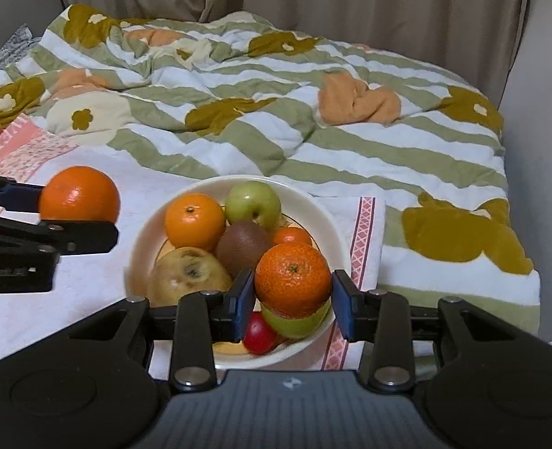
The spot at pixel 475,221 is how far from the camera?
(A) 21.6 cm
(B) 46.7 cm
B
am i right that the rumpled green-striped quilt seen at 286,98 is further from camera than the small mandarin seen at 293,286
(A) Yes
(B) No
A
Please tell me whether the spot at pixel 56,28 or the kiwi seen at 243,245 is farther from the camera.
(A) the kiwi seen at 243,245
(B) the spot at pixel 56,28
B
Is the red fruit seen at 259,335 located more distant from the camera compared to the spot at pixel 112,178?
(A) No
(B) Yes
A
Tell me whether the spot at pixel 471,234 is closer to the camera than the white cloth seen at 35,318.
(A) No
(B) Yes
A
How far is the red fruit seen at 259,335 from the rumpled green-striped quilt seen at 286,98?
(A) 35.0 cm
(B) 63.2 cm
B
